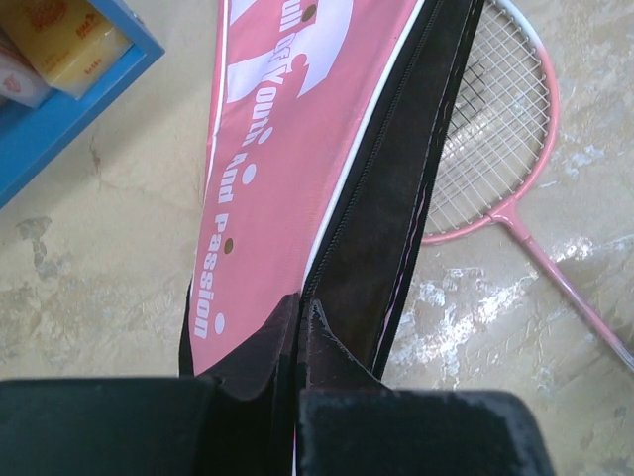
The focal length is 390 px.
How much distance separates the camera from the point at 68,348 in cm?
32.1

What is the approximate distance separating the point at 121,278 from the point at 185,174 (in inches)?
3.99

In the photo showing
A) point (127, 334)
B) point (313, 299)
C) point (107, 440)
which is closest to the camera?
point (107, 440)

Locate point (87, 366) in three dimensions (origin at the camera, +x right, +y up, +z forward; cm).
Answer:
(-19.6, -10.4, 31.8)

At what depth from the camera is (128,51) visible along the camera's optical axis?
30.8 centimetres

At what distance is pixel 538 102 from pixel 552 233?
9.6 cm

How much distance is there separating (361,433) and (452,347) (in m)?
0.274

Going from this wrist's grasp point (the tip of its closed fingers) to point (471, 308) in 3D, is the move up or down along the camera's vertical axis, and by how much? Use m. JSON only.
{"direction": "down", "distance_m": 0.025}

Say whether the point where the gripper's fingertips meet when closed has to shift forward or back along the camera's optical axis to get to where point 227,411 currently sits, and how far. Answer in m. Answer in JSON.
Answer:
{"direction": "back", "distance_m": 0.107}

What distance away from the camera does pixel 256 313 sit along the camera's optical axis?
0.153m

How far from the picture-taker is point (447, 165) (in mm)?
286

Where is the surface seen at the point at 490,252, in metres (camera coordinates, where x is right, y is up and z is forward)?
(0.122, -0.008, 0.280)

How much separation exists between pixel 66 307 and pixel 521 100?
0.397 m

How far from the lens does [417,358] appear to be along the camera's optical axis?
0.284 m

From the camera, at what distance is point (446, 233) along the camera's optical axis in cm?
28.3

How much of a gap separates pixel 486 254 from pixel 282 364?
236 millimetres

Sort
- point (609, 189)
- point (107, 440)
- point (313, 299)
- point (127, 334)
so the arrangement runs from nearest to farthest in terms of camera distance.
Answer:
point (107, 440) → point (313, 299) → point (609, 189) → point (127, 334)

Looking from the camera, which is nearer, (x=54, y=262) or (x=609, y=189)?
(x=609, y=189)

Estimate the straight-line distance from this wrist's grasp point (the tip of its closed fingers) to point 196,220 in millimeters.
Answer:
192

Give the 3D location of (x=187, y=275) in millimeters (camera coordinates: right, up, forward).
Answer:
(-109, -27, 310)

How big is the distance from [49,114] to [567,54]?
0.408 m

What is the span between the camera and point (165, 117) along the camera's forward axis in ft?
1.038

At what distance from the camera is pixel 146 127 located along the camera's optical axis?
31.8 cm

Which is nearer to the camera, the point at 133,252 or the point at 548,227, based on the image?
the point at 548,227

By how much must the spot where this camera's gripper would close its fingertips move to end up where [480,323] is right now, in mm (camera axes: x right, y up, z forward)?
(123, -36, 131)

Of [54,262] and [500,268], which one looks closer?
[500,268]

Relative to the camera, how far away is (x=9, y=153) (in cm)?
32.0
